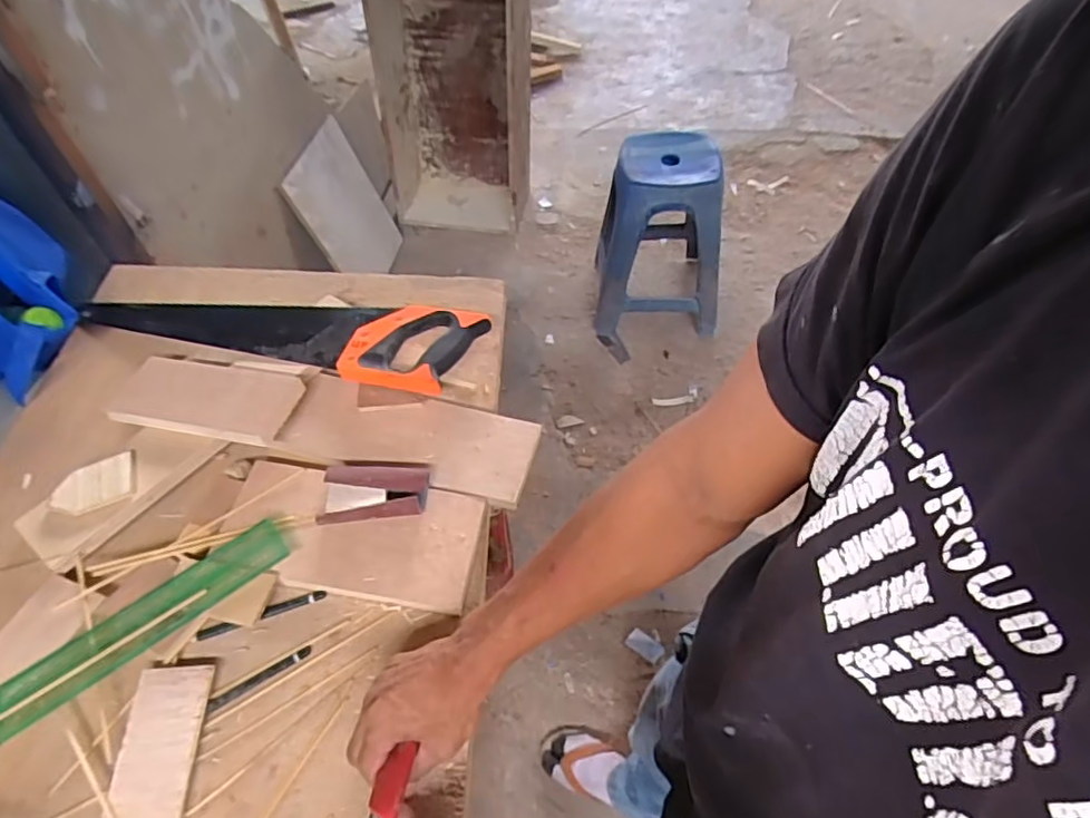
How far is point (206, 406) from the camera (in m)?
0.685
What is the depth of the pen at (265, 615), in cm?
59.1
